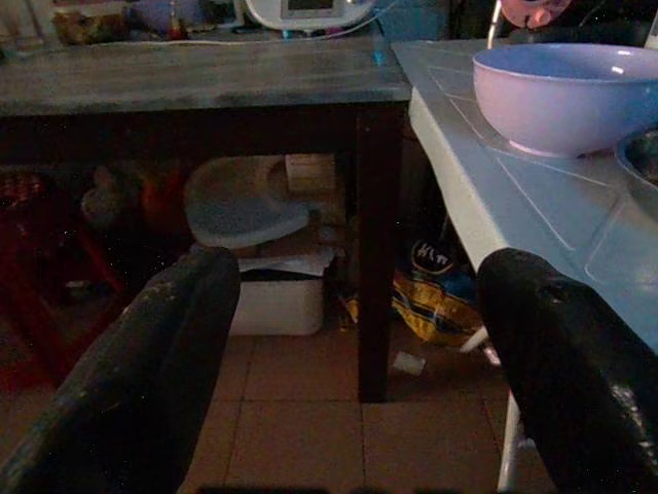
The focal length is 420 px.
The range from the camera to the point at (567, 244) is 21.1cm.
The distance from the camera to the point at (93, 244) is 95.5cm.
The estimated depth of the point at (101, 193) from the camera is 105.2cm.
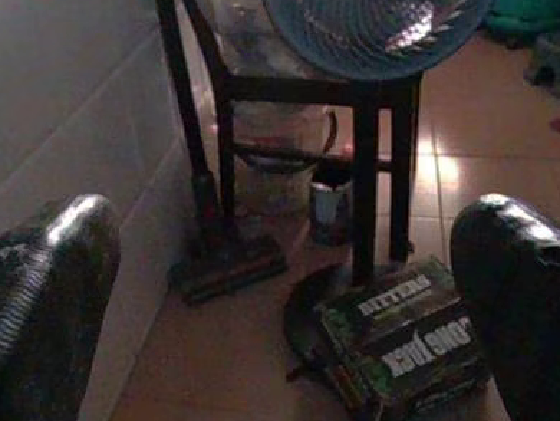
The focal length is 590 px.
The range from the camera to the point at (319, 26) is 58.0cm.
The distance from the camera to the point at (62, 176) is 69.8cm.
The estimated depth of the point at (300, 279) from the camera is 103.0cm.
